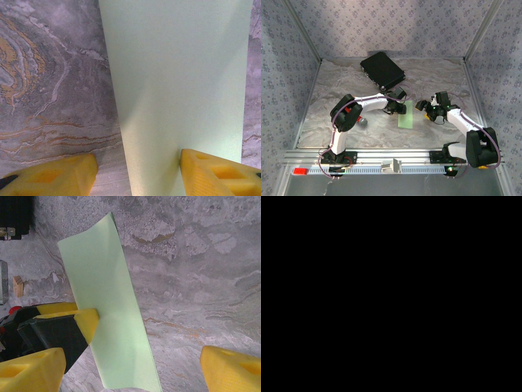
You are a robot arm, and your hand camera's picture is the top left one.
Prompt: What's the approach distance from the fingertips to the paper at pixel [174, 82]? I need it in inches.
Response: 0.7 in or so.

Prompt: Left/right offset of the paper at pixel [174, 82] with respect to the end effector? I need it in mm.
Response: Around 23 mm right.

